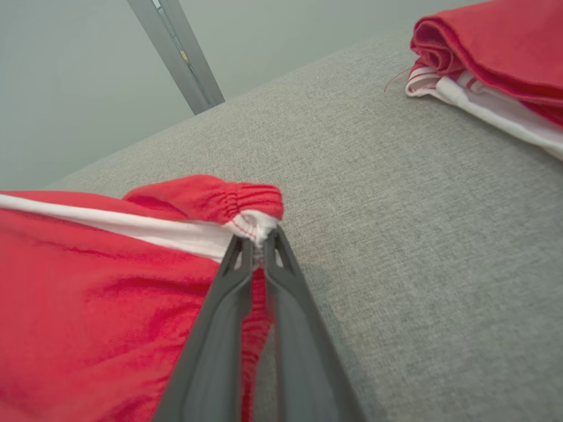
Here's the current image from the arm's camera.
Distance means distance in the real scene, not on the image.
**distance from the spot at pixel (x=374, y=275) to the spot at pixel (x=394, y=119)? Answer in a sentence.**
I'd say 109 mm.

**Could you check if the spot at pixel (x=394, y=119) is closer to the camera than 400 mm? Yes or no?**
yes

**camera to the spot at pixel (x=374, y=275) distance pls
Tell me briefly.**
Looks like 124 mm.

